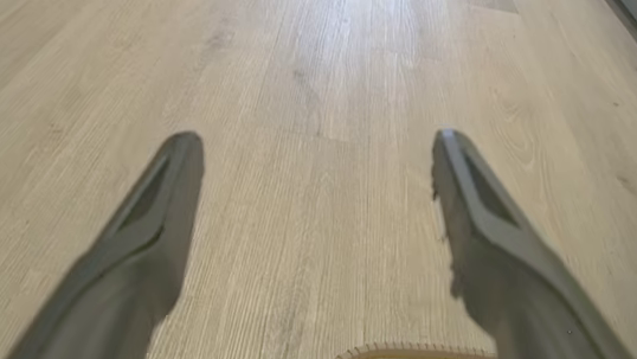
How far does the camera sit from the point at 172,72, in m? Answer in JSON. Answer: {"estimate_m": 0.947}
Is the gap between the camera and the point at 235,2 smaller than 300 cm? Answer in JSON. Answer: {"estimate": true}
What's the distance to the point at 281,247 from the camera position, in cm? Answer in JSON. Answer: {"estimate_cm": 72.5}
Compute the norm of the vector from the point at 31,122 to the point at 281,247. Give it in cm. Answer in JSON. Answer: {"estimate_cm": 40.2}
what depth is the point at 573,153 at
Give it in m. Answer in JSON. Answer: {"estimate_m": 0.956}
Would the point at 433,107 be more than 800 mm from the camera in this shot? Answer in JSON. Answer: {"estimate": true}
